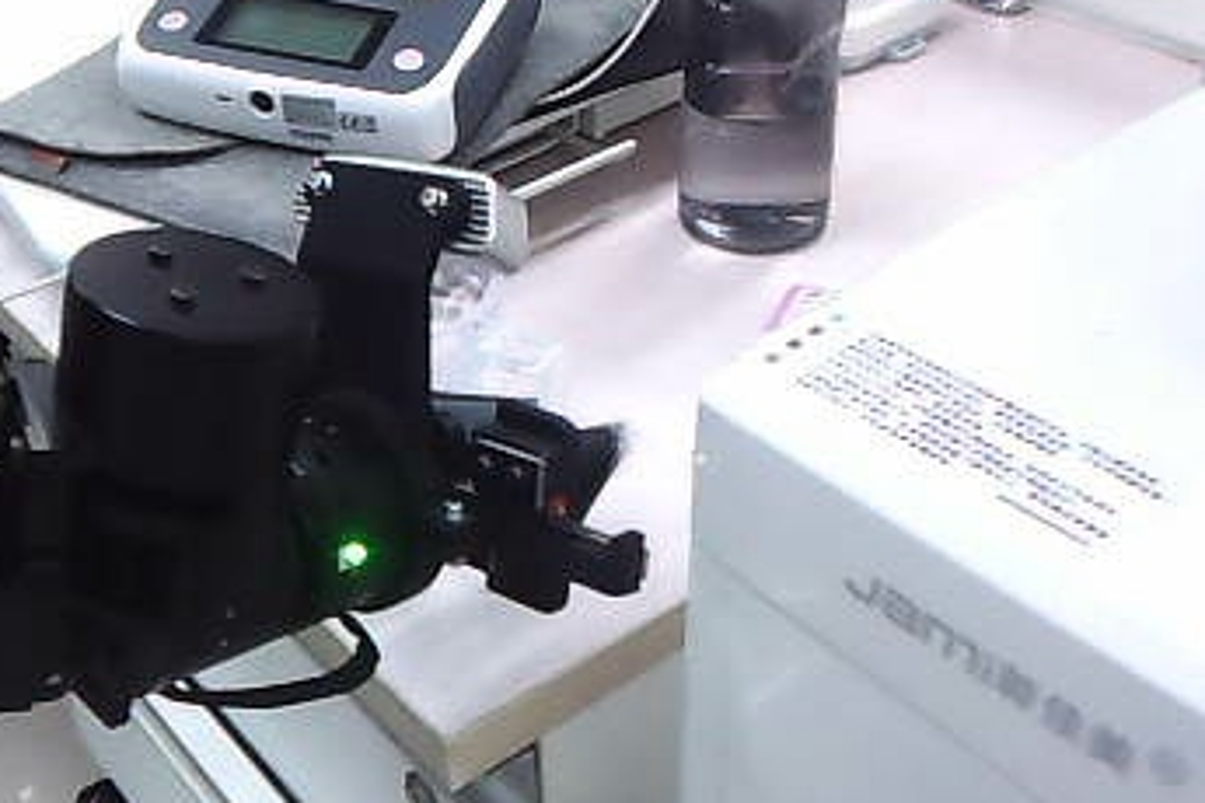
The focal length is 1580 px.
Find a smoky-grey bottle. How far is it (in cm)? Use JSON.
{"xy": [759, 22], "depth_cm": 68.4}
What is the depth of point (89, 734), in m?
1.030
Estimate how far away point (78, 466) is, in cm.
37.5
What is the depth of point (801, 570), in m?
0.317
